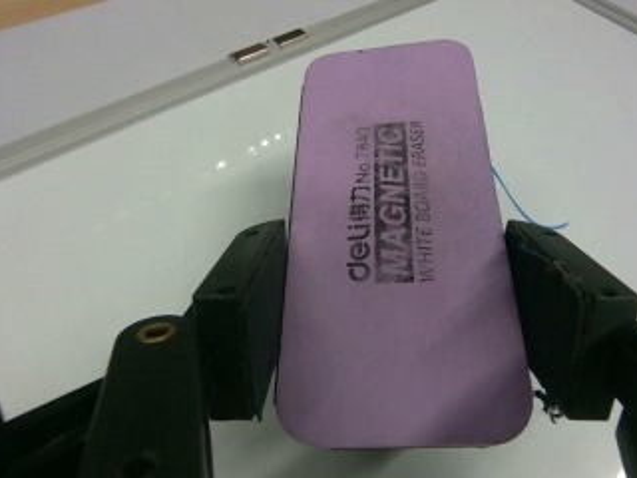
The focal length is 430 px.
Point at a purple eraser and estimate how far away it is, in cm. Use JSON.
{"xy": [405, 375], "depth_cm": 8.4}
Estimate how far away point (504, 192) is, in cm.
18.9
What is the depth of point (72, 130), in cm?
18.8
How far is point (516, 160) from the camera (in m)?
0.201
